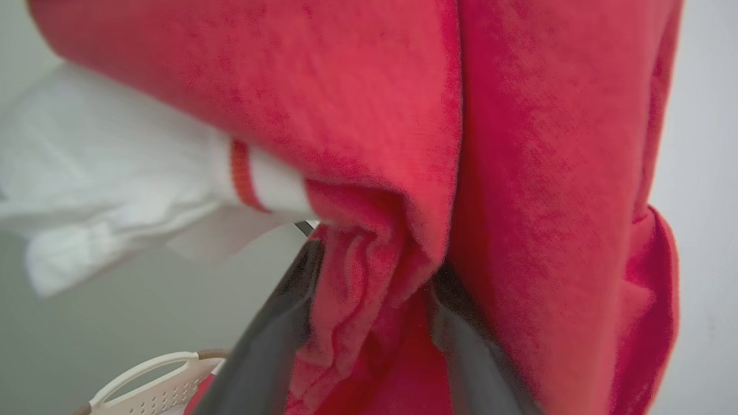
1. The spot at x=707, y=80 is how far from the camera (cm)? No need to be exact. Tell me briefly.
Looks like 40cm.
2. The spot at x=116, y=317 is how far from the camera (cm)? No need to be exact. Tell me briefly.
Looks like 59cm.
3. The spot at x=44, y=354 is how far from the camera (cm)? No need to be exact. Tell me briefly.
Looks like 49cm.
4. The spot at x=679, y=223 is how far from the camera (cm)? No need to be exact. Tell me briefly.
Looks like 44cm.
5. The spot at x=205, y=322 is how far from the camera (cm)? No need to be exact. Tell me briefly.
Looks like 63cm.
